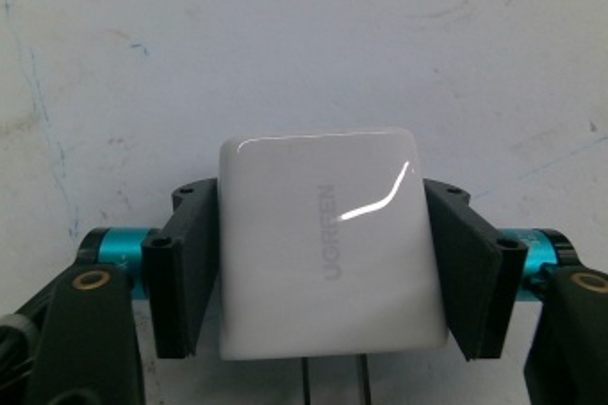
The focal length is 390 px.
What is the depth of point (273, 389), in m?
0.098
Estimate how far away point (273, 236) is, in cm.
7.8
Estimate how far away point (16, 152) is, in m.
0.119
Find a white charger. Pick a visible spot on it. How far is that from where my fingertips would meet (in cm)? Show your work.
Where the fingertips would meet: pixel (316, 211), depth ≈ 11.2 cm
White charger: pixel (332, 293), depth ≈ 7.6 cm
Ahead = object depth − fingertip depth = 7.6 − 11.2 = -3.6 cm
Right of the fingertips ≈ 0.0 cm
Down from the fingertips ≈ 1.5 cm
Straight-line distance = √(ahead² + right² + down²) = √((-3.6)² + 0.0² + 1.5²) = 3.9 cm
